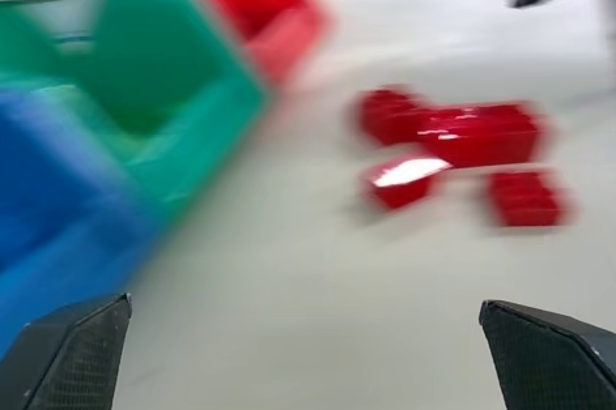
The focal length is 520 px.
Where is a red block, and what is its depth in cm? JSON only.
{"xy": [475, 136], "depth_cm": 25.2}
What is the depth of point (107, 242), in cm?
17.5
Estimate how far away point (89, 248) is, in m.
0.170
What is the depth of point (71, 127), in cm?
17.2
